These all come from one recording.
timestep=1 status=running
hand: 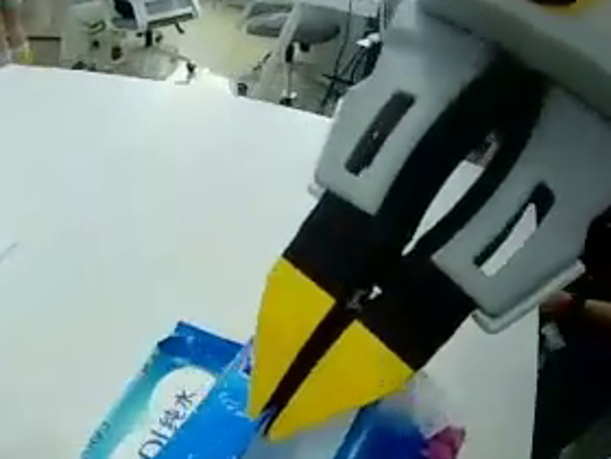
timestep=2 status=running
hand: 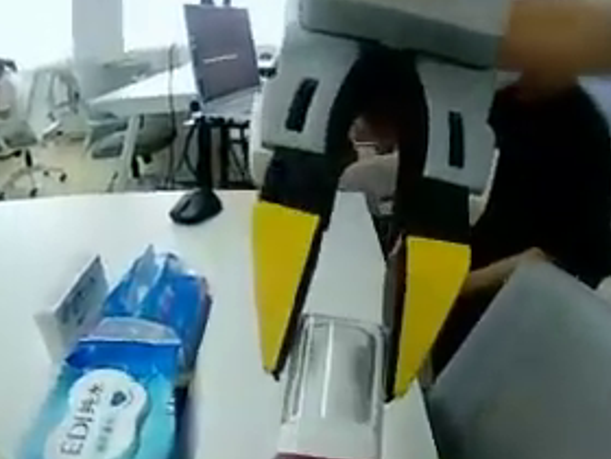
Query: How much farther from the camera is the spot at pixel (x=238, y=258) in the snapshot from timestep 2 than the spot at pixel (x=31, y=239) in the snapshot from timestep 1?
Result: 143 millimetres
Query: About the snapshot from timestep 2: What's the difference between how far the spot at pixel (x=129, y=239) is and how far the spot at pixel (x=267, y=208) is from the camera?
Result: about 518 millimetres
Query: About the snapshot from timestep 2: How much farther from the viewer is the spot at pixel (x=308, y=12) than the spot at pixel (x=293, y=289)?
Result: about 30 millimetres
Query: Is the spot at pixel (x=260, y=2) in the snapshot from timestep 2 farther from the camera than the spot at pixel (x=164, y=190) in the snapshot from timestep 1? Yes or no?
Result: yes
